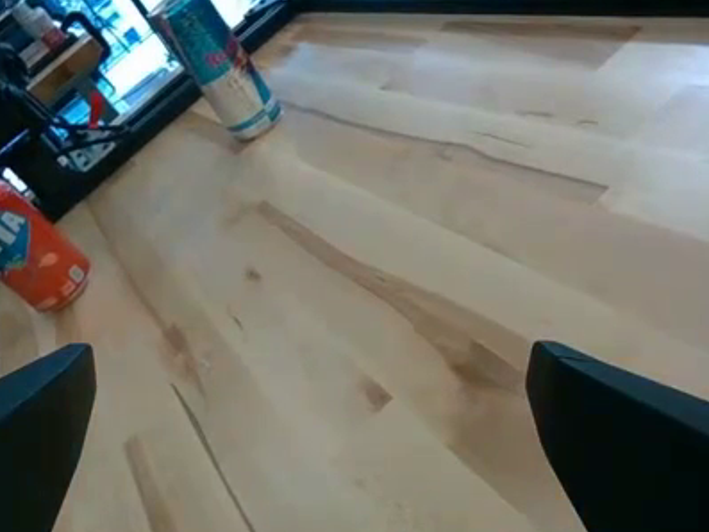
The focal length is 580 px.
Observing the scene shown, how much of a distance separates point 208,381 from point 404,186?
0.17m

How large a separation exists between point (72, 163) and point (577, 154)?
56.1 centimetres

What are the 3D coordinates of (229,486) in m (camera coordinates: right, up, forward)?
(-0.061, -0.108, 0.277)

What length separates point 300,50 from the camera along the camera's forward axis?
2.120 ft

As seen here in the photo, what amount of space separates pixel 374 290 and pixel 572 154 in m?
0.13

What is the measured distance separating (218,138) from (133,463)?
365 mm

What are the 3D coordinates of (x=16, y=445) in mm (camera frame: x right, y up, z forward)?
(-46, -25, 73)

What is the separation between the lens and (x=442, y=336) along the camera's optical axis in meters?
0.29

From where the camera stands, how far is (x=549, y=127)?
357 mm

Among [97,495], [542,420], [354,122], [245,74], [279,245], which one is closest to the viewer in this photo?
[542,420]

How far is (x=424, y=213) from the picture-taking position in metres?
0.35

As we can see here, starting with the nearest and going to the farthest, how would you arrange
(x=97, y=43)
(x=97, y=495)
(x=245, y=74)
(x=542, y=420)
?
(x=542, y=420)
(x=97, y=495)
(x=245, y=74)
(x=97, y=43)

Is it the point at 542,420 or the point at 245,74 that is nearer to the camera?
the point at 542,420

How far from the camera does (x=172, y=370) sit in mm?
359

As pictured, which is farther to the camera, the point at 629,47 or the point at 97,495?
the point at 629,47

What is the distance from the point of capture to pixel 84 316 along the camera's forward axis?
463 millimetres

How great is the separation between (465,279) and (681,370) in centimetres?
10.3

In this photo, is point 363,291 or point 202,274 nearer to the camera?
point 363,291

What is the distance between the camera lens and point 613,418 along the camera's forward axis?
0.09 metres

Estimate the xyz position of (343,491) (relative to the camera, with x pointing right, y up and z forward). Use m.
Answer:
(-0.005, -0.097, 0.250)

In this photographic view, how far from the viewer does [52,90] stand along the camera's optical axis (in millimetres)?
1631

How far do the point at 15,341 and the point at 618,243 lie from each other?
0.48m

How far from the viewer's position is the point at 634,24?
15.23 inches
